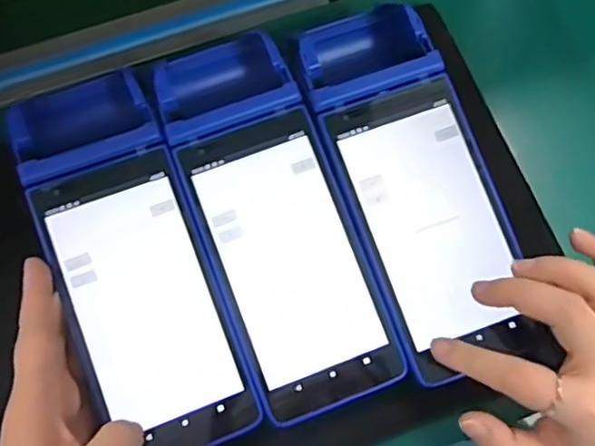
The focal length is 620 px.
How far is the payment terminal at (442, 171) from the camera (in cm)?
35.6
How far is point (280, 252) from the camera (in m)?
0.326
